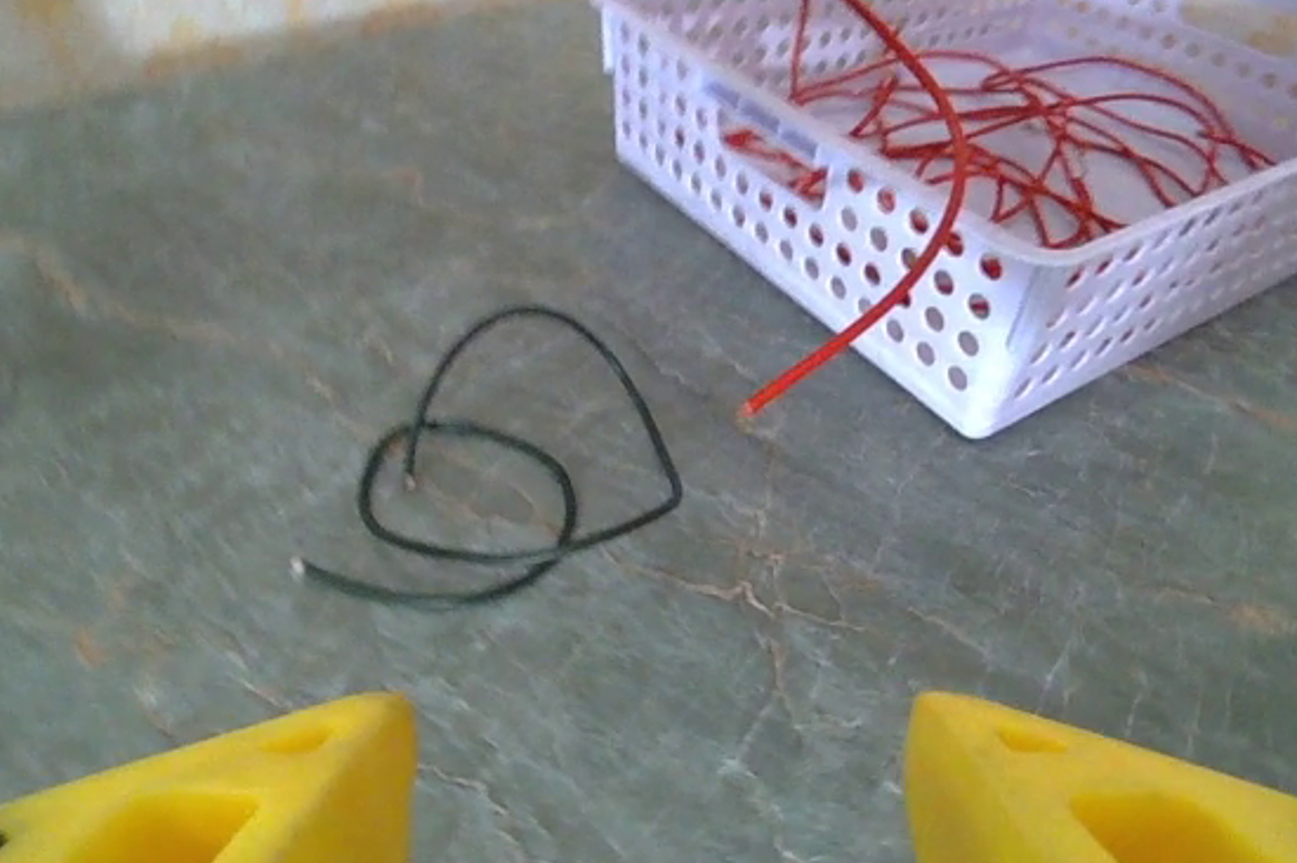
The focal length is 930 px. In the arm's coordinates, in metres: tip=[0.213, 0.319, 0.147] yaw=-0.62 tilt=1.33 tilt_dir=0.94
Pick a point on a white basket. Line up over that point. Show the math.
White basket: pixel (1015, 321)
Going straight down, the gripper lands: below the image
Offset right in the image ≈ 0.109 m
Offset up in the image ≈ 0.175 m
Image right, in the arm's axes = (cos(yaw), sin(yaw)) = (cos(-0.62), sin(-0.62)) = (0.814, -0.581)
Image up, in the arm's axes = (-sin(yaw), cos(yaw)) = (0.581, 0.814)
Move = offset right × image right + offset up × image up = 0.109 × (0.814, -0.581) + 0.175 × (0.581, 0.814) = (0.190, 0.079) m
Target = tip + move = (0.213, 0.319) + (0.190, 0.079) = (0.403, 0.398) m
Distance to move = √(0.190² + 0.079²) = 0.206 m
Already lined up (within 0.02 m)? 0.206 ≥ 0.02, so no
